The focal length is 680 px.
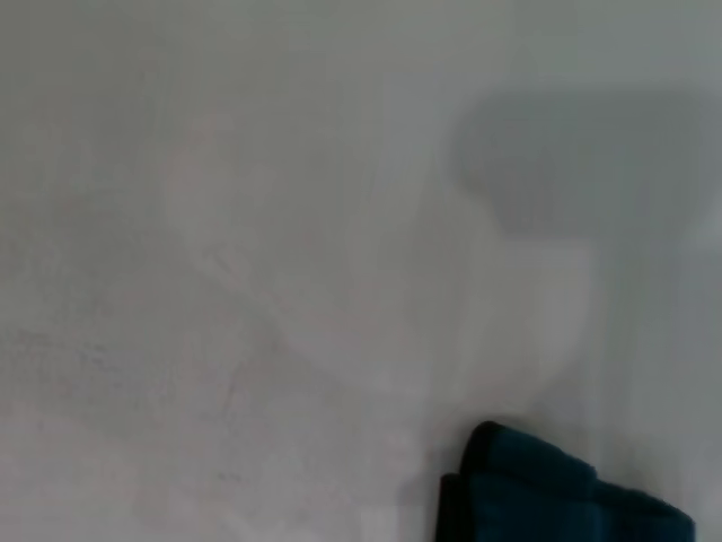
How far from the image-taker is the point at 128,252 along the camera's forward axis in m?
0.245

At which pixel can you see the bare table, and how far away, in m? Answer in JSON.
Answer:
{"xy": [227, 225], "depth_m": 0.249}

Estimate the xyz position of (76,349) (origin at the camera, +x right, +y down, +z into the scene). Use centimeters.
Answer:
(-10.1, 2.7, 23.8)

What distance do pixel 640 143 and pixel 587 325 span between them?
74 millimetres

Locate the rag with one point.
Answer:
[542, 491]

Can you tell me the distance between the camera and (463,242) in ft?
0.827

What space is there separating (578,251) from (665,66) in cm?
8.4

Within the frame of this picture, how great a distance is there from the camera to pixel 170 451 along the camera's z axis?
233 mm

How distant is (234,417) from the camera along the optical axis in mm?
236

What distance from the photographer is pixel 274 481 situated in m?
0.232

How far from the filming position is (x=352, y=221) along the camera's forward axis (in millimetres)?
252

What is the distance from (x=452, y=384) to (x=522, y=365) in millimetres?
26

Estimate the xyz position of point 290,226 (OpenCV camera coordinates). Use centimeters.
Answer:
(-2.9, -1.7, 25.0)

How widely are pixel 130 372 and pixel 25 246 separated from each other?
0.059m

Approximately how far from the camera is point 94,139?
253 mm

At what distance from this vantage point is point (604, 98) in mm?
266
